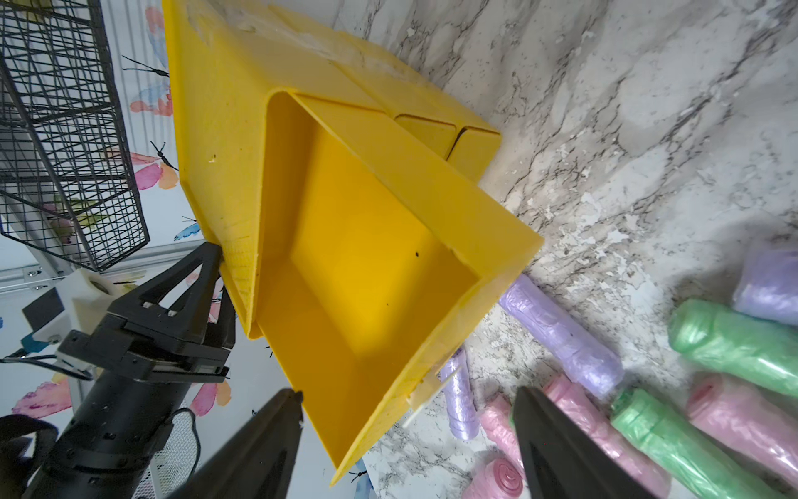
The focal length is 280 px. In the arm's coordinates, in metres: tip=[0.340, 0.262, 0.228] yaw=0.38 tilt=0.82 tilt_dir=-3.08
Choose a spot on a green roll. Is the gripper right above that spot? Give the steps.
Green roll: at (646, 421)
Spot straight below the gripper: (584, 266)
Gap right in the picture ≈ 0.061 m
Gap up in the picture ≈ -0.095 m
Picture right, in the arm's axes = (cos(yaw), sin(yaw)) = (cos(0.38), sin(0.38)) = (0.929, 0.371)
Picture up, in the arm's axes = (-sin(yaw), cos(yaw)) = (-0.371, 0.929)
Move = gap right * picture right + gap up * picture up = 0.061 * (0.929, 0.371) + (-0.095) * (-0.371, 0.929) = (0.092, -0.066) m
Goal = tip + move = (0.340, 0.262) + (0.092, -0.066) = (0.432, 0.196) m
Length of the move = sqrt(0.092^2 + (-0.066)^2) = 0.113 m
Lined up (within 0.02 m)? 0.113 >= 0.02, so no
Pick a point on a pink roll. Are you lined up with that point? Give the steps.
Pink roll: at (566, 394)
Spot straight below the gripper: (584, 266)
Gap right in the picture ≈ 0.007 m, after correcting for the viewing angle (in raw pixels, the point is left of the landing spot)
Gap up in the picture ≈ -0.105 m
Picture right, in the arm's axes = (cos(yaw), sin(yaw)) = (cos(0.38), sin(0.38)) = (0.929, 0.371)
Picture up, in the arm's axes = (-sin(yaw), cos(yaw)) = (-0.371, 0.929)
Move = gap right * picture right + gap up * picture up = 0.007 * (0.929, 0.371) + (-0.105) * (-0.371, 0.929) = (0.045, -0.095) m
Goal = tip + move = (0.340, 0.262) + (0.045, -0.095) = (0.385, 0.167) m
Length of the move = sqrt(0.045^2 + (-0.095)^2) = 0.105 m
Lined up (within 0.02 m)? 0.105 >= 0.02, so no
